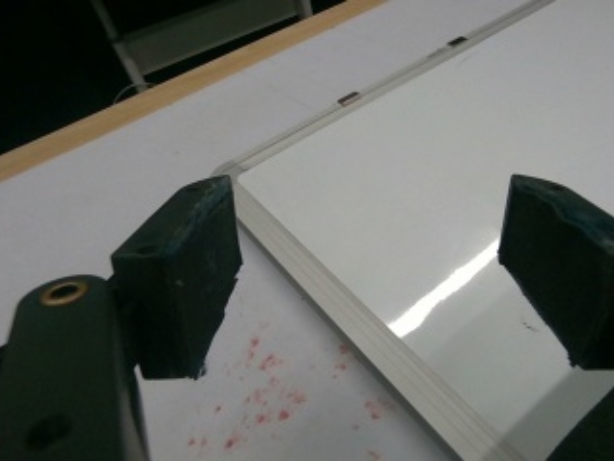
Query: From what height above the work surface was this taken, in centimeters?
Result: 18.1 centimetres.
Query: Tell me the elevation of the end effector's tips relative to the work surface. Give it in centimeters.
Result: 10.6 centimetres.
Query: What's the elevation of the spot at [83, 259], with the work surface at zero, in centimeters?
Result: 0.0 centimetres.
